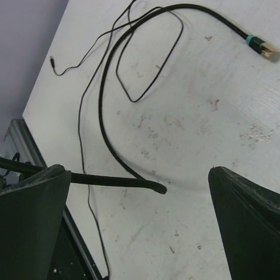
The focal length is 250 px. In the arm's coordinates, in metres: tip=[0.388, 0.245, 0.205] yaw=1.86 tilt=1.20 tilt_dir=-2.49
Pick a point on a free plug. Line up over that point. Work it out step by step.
Free plug: pixel (262, 49)
Where the gripper would land: (252, 178)
Gap right in the image ≈ 0.027 m
Gap up in the image ≈ 0.148 m
Image right, in the arm's axes = (cos(yaw), sin(yaw)) = (cos(1.86), sin(1.86)) = (-0.285, 0.958)
Image up, in the arm's axes = (-sin(yaw), cos(yaw)) = (-0.958, -0.285)
Move = gap right · image right + gap up · image up = 0.027 · (-0.285, 0.958) + 0.148 · (-0.958, -0.285) = (-0.149, -0.016) m
Goal = tip + move = (0.388, 0.245) + (-0.149, -0.016) = (0.239, 0.229) m
Length of the move = √((-0.149)² + (-0.016)²) = 0.150 m
Lined up before moving (within 0.02 m)? 0.150 ≥ 0.02, so no
